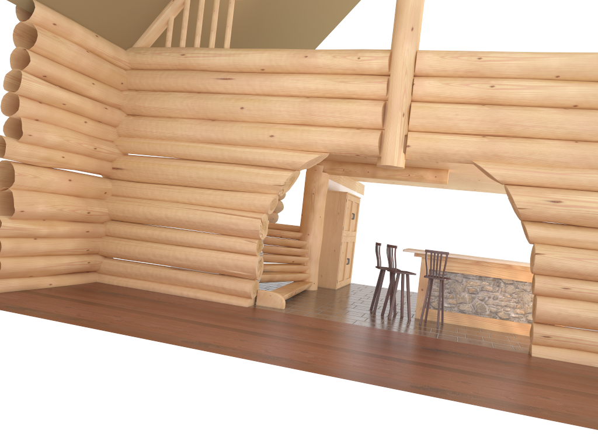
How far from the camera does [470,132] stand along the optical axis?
8.02 meters

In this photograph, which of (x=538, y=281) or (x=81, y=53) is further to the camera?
(x=81, y=53)

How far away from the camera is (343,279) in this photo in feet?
44.1

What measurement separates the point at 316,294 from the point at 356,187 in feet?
20.6

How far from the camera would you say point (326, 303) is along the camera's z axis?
10.2 meters

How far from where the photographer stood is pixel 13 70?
755 cm

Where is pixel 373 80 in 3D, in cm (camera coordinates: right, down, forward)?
(121, -233, 843)

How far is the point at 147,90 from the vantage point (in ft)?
32.0

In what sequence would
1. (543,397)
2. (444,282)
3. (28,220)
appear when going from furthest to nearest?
1. (444,282)
2. (28,220)
3. (543,397)

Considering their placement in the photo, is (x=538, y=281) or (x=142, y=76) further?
(x=142, y=76)

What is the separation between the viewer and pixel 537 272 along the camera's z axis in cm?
763

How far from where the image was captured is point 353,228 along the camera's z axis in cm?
1412

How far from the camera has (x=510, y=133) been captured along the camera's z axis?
782 centimetres

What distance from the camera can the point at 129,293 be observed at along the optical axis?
351 inches

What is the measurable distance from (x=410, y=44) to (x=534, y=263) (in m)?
3.85

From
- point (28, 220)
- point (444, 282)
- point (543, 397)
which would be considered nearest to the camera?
point (543, 397)

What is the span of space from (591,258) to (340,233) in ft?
20.3

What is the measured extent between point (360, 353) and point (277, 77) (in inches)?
195

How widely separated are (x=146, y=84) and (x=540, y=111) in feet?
22.3

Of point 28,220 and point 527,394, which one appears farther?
point 28,220

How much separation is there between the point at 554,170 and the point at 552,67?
1.52 m

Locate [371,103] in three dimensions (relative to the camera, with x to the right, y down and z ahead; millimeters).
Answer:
(1168, -1952, 8385)

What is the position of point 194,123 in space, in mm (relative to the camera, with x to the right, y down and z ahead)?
(-1869, -1796, 9286)
